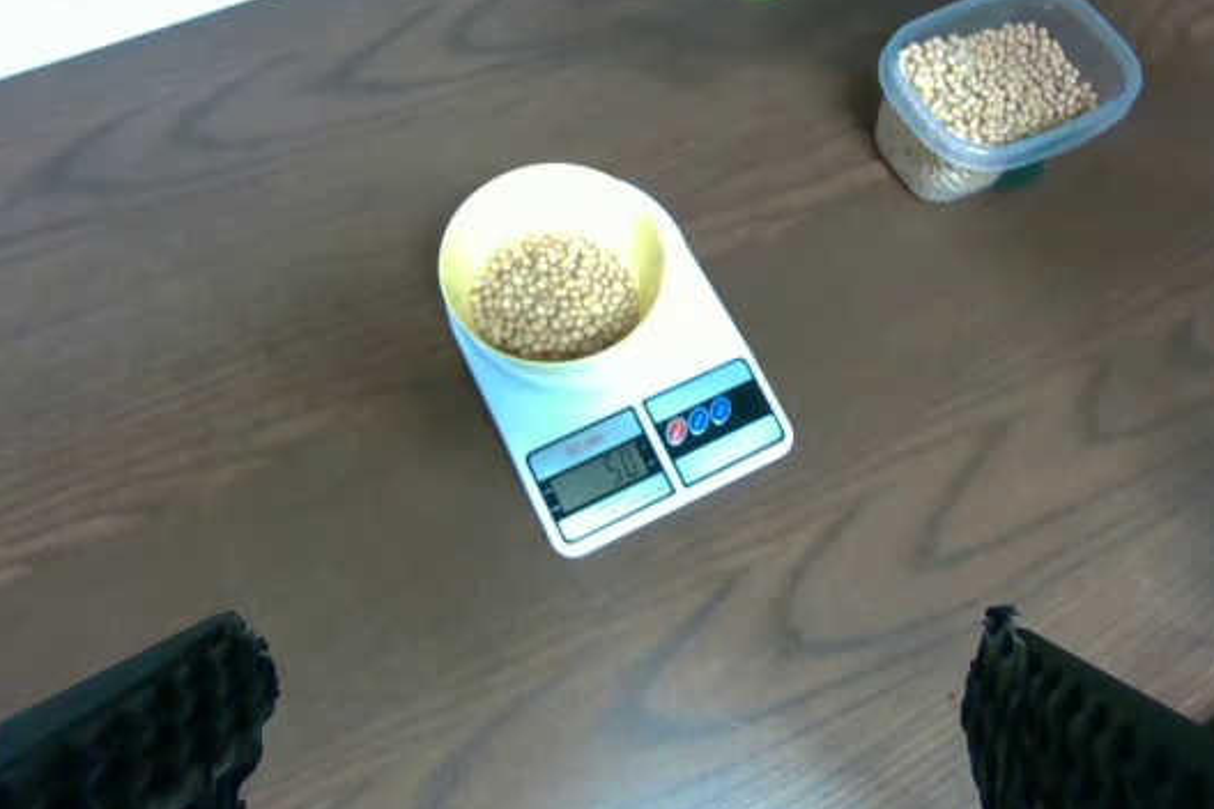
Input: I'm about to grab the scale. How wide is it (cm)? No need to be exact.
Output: 15 centimetres
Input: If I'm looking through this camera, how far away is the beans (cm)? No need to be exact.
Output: 42 centimetres
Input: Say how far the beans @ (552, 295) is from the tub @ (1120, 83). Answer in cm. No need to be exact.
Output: 39 centimetres
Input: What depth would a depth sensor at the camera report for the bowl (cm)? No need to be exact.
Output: 41 centimetres
